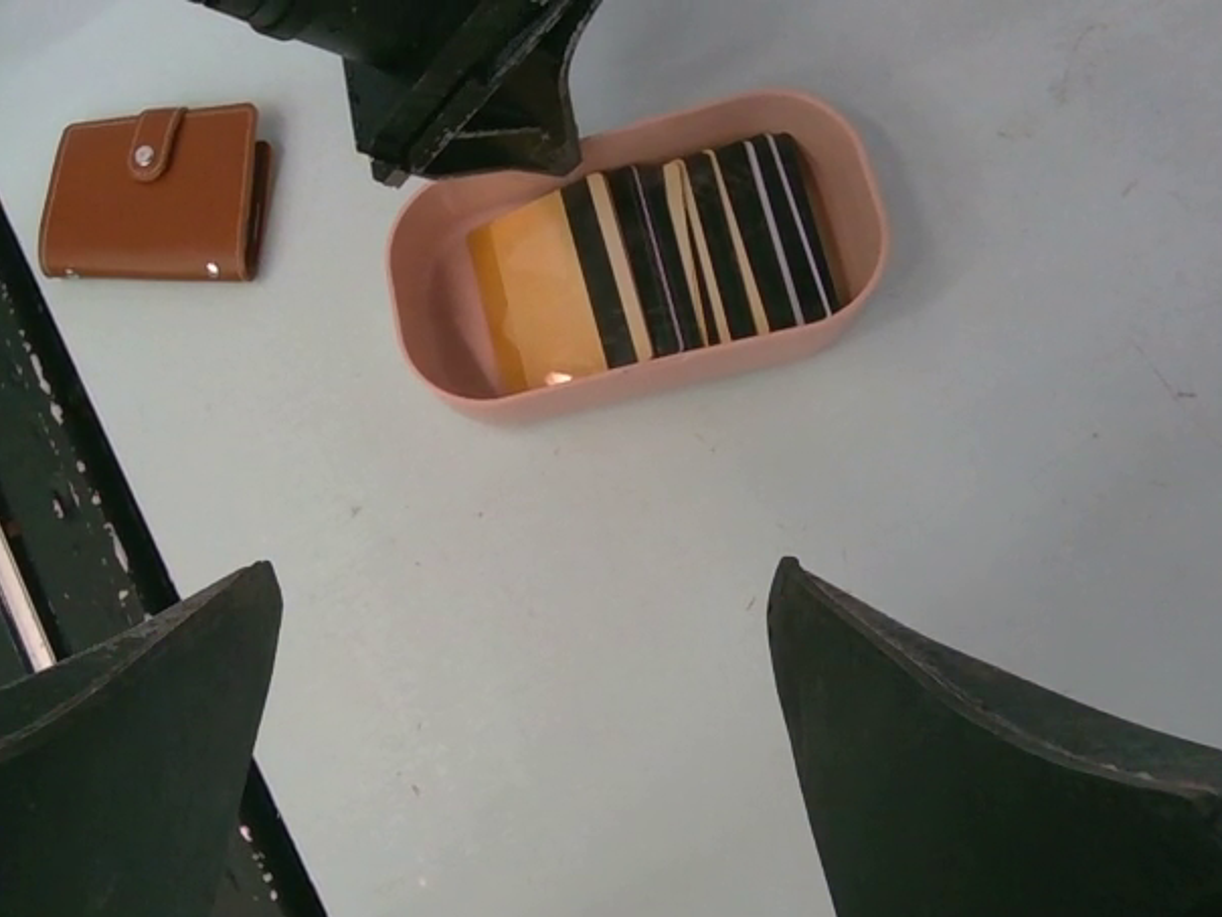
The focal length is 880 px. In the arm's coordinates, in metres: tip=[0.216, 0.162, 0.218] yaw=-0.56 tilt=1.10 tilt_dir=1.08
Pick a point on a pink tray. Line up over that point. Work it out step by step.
Pink tray: pixel (435, 294)
Where the gripper would land: (597, 633)
Offset right in the picture ≈ -0.066 m
Offset up in the picture ≈ 0.143 m
Picture right, in the arm's axes = (cos(yaw), sin(yaw)) = (cos(-0.56), sin(-0.56)) = (0.847, -0.531)
Picture up, in the arm's axes = (-sin(yaw), cos(yaw)) = (0.531, 0.847)
Move = offset right × picture right + offset up × picture up = -0.066 × (0.847, -0.531) + 0.143 × (0.531, 0.847) = (0.020, 0.156) m
New position = tip + move = (0.216, 0.162) + (0.020, 0.156) = (0.236, 0.318) m
Length of the move = √(0.020² + 0.156²) = 0.157 m
Lined up before moving (within 0.02 m)? 0.157 ≥ 0.02, so no
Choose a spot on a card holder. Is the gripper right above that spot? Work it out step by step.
Card holder: pixel (160, 173)
Where the gripper would land: (597, 633)
Offset right in the picture ≈ -0.199 m
Offset up in the picture ≈ 0.212 m
Picture right, in the arm's axes = (cos(yaw), sin(yaw)) = (cos(-0.56), sin(-0.56)) = (0.847, -0.531)
Picture up, in the arm's axes = (-sin(yaw), cos(yaw)) = (0.531, 0.847)
Move = offset right × picture right + offset up × picture up = -0.199 × (0.847, -0.531) + 0.212 × (0.531, 0.847) = (-0.056, 0.285) m
New position = tip + move = (0.216, 0.162) + (-0.056, 0.285) = (0.160, 0.447) m
Length of the move = √((-0.056)² + 0.285²) = 0.290 m
Lined up (within 0.02 m)? 0.290 ≥ 0.02, so no
